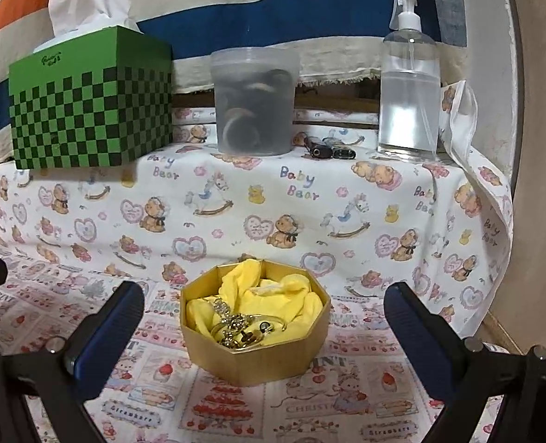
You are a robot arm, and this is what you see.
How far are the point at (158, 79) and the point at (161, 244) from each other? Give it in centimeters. 19 cm
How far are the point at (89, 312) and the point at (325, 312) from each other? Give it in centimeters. 23 cm
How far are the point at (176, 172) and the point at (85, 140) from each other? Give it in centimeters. 10 cm
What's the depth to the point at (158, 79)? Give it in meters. 0.28 m
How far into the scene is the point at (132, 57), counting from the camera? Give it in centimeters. 21 cm
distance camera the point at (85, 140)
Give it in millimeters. 219 mm
